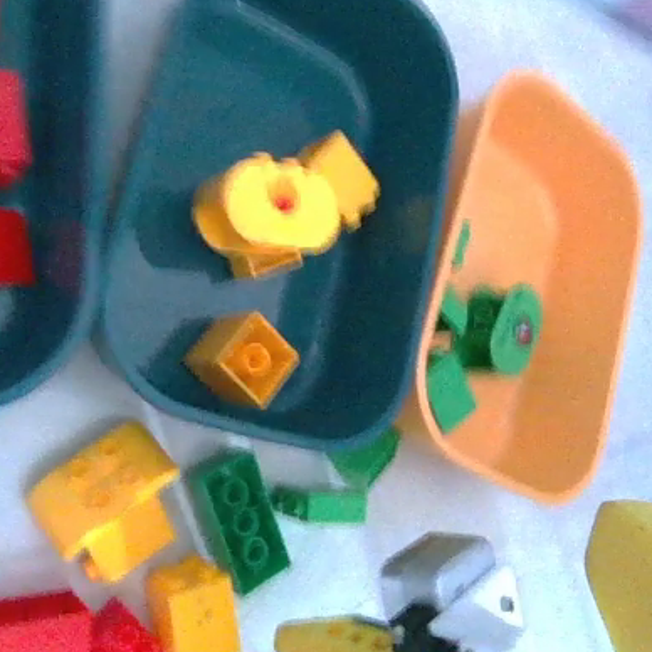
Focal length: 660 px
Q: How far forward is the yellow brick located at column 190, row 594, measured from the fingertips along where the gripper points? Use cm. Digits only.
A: 13.6
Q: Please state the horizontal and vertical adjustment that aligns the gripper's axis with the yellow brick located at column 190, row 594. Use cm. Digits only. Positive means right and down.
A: -2.7, 17.9
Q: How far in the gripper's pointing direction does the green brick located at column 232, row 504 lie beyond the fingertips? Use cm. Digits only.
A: 17.2
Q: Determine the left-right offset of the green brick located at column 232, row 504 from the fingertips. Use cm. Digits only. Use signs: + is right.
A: -0.9
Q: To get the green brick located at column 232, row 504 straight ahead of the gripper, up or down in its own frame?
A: down
